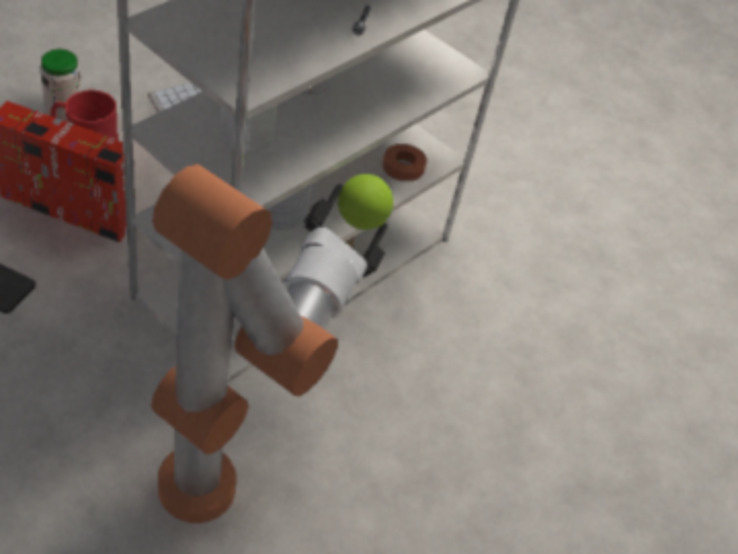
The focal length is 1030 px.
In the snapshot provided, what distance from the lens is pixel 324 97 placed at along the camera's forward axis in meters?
1.404

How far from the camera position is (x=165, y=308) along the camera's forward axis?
1535mm

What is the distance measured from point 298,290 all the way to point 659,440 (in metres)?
0.654

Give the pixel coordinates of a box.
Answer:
(60, 169)

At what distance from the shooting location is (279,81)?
1.151 meters

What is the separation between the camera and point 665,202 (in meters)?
1.880

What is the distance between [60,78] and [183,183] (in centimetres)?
86.1

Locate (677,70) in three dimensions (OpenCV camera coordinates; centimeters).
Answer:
(62.0, -41.6, 215.8)

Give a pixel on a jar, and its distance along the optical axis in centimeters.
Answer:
[58,78], 171.1 centimeters

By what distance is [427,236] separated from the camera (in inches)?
67.68

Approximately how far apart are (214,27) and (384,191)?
0.283 m

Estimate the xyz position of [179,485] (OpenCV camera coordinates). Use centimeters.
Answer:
(-24.4, 26.9, 130.4)

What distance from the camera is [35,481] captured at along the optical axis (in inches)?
52.08

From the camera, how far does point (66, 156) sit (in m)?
1.528

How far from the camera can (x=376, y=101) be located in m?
1.413
